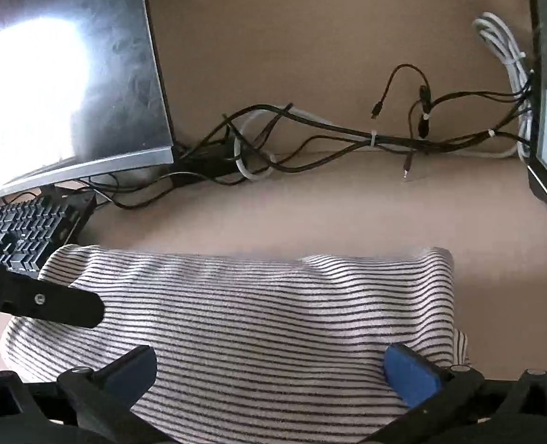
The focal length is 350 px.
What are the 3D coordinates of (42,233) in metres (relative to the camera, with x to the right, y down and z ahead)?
(-0.287, 0.007, 0.371)

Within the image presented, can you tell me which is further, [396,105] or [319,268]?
[396,105]

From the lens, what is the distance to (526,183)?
0.341 metres

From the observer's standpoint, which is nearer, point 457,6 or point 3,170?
point 457,6

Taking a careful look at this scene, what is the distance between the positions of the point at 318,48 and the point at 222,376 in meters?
0.405

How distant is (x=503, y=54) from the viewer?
0.327 metres

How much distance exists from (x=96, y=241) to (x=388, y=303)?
0.381 meters

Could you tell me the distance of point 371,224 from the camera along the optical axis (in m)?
0.327

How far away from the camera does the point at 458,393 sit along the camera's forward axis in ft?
0.231

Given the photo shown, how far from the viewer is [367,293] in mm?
151

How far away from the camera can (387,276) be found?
0.516 ft

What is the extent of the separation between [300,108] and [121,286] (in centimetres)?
33.7

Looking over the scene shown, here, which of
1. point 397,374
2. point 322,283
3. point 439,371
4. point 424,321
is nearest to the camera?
point 439,371

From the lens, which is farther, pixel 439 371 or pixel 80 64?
pixel 80 64

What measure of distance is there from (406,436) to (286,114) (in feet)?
1.207

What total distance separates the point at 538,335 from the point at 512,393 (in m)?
0.166

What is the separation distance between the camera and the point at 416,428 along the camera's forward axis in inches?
2.28

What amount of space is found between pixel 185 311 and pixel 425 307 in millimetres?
112

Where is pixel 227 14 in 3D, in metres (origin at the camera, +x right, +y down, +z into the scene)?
(-0.061, -0.286, 0.419)

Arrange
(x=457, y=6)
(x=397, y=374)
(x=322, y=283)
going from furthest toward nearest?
(x=457, y=6) > (x=322, y=283) > (x=397, y=374)

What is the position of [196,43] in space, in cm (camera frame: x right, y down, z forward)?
(-10.8, -26.0, 45.3)

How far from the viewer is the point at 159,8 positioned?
1.436 ft

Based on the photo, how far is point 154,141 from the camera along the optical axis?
30.9 centimetres
